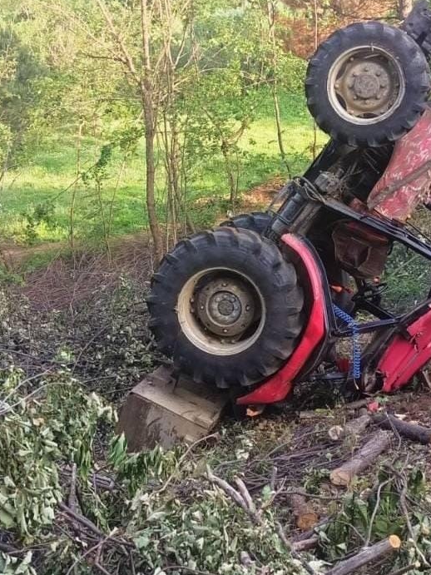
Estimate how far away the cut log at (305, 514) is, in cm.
328.7
